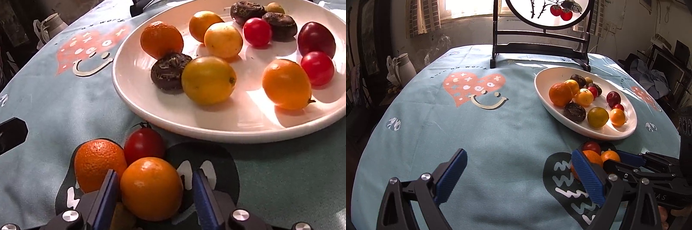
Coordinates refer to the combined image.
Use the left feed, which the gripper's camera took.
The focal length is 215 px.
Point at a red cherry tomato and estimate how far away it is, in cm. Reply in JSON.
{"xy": [143, 143], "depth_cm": 14.2}
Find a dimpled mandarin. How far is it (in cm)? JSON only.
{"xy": [99, 163], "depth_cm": 12.9}
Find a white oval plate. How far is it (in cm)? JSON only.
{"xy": [229, 134], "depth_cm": 10.8}
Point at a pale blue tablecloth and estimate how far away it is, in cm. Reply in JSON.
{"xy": [316, 207], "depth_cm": 9.0}
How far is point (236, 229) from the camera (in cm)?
6.9
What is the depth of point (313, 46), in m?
0.138
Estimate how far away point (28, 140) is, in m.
0.237
